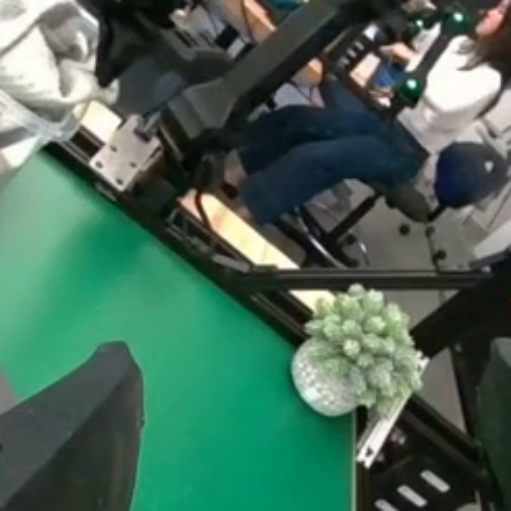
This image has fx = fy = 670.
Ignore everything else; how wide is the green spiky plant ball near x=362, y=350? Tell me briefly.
For the green spiky plant ball near x=362, y=350, the width is 11.9 centimeters.

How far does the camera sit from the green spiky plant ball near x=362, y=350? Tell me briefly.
The camera sees the green spiky plant ball near x=362, y=350 at a depth of 84.0 centimeters.

